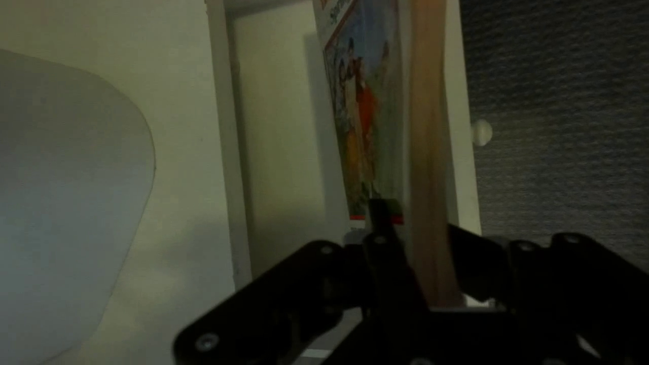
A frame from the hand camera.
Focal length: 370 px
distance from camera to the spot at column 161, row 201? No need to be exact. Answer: 242mm
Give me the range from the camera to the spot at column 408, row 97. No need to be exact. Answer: 131mm
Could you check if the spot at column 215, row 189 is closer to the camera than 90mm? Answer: No
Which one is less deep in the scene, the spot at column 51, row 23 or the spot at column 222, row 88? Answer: The spot at column 222, row 88
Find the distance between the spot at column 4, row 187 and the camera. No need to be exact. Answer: 240mm
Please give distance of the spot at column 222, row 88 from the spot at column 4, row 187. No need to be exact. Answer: 157mm
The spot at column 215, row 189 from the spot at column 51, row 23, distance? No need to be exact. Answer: 186mm
